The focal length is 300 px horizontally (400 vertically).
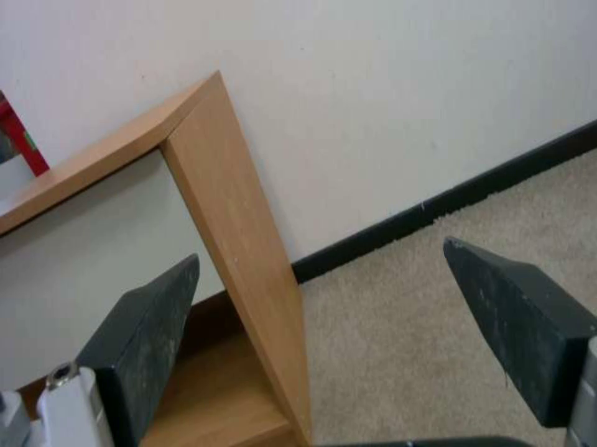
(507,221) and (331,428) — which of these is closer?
(331,428)

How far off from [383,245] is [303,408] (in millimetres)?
417

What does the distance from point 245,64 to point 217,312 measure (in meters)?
0.444

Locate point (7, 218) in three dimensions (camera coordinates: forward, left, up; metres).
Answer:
(0.315, 0.309, 0.004)

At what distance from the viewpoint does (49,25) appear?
0.582 m

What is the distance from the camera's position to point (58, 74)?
0.612m

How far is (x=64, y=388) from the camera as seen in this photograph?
6.9cm

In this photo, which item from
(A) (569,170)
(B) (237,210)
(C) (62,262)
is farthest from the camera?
(A) (569,170)

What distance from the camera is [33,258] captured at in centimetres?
35.6

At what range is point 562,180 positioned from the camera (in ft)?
2.396

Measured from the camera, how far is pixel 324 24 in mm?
626

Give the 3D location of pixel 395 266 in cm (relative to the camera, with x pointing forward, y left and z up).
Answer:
(74.7, -23.2, -7.7)

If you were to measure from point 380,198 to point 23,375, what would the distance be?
72.9cm

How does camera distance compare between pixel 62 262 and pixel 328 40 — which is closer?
pixel 62 262

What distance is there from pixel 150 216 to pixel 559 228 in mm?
780

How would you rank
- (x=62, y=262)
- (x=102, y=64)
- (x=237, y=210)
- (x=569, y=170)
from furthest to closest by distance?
(x=569, y=170)
(x=102, y=64)
(x=237, y=210)
(x=62, y=262)

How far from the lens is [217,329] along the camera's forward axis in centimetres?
70.9

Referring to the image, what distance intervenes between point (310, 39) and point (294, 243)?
1.226 feet

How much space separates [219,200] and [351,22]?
1.377 ft

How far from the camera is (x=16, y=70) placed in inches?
23.83

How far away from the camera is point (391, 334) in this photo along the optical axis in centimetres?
62.0

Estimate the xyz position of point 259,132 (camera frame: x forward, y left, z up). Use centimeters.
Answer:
(69.2, 9.5, 15.7)

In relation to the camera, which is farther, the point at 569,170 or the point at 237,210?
the point at 569,170
